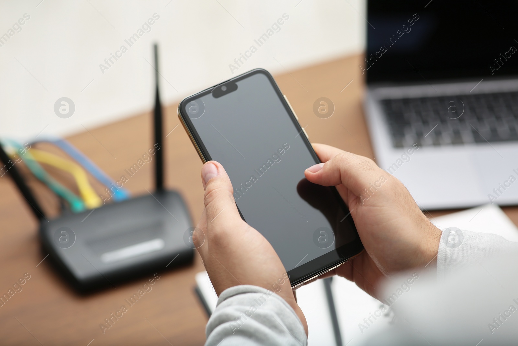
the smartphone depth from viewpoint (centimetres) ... 41.6
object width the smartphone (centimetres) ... 6.7
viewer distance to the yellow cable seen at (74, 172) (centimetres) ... 52.5
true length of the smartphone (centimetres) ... 15.8
